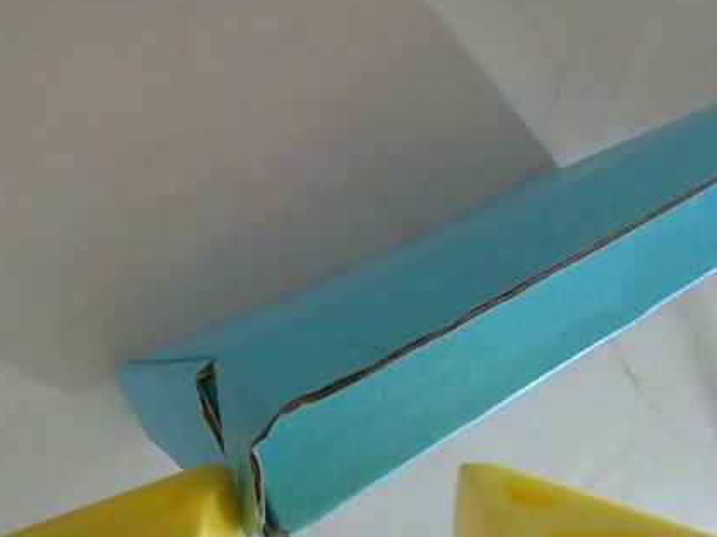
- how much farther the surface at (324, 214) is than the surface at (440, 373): 0.138 metres.
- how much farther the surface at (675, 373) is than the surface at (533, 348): 0.209 metres.
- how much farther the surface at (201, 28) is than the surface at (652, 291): 0.090 metres.
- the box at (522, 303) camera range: 0.120 metres.
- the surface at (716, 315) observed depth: 0.343 metres.
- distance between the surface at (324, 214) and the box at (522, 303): 0.138 metres.
